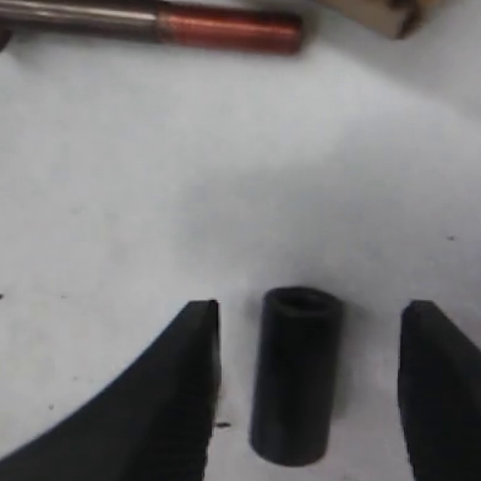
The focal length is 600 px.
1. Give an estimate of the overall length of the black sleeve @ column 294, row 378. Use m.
0.038
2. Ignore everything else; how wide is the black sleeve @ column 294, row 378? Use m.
0.018
